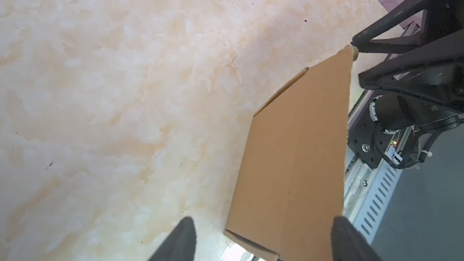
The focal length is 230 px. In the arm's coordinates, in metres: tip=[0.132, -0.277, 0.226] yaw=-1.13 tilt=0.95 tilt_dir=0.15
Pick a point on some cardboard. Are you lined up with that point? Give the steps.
Cardboard: at (286, 206)
Going straight down, the gripper lands at: (195, 216)
Error right in the image ~ 0.050 m
Error up in the image ~ 0.008 m
Image right, in the arm's axes = (cos(yaw), sin(yaw)) = (cos(-1.13), sin(-1.13)) = (0.427, -0.904)
Image up, in the arm's axes = (-sin(yaw), cos(yaw)) = (0.904, 0.427)
Move = error right * image right + error up * image up = 0.050 * (0.427, -0.904) + 0.008 * (0.904, 0.427) = (0.029, -0.042) m
New position = tip + move = (0.132, -0.277) + (0.029, -0.042) = (0.161, -0.319) m
Distance to move = sqrt(0.029**2 + (-0.042)**2) = 0.051 m
Lined up (within 0.02 m)? 0.051 >= 0.02, so no
